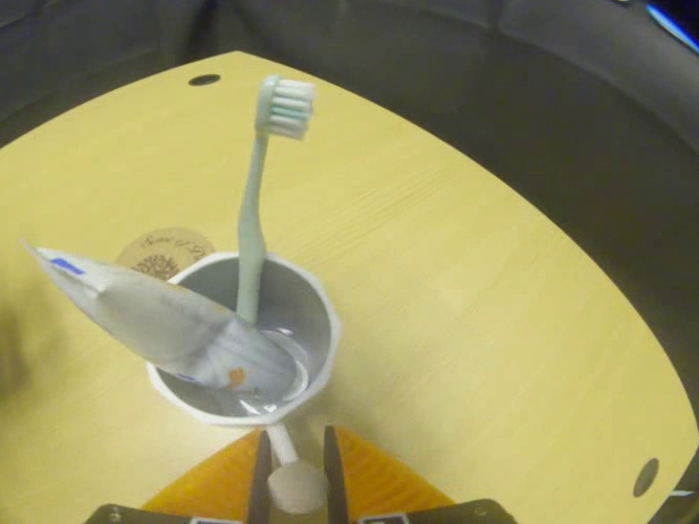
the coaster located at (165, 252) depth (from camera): 9.4 inches.
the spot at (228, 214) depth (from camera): 10.7 inches.
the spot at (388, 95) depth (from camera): 22.2 inches.
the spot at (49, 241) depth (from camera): 9.5 inches.
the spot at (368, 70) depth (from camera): 22.4 inches.
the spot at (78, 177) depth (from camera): 11.8 inches.
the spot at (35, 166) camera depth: 12.2 inches.
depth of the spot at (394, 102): 22.0 inches.
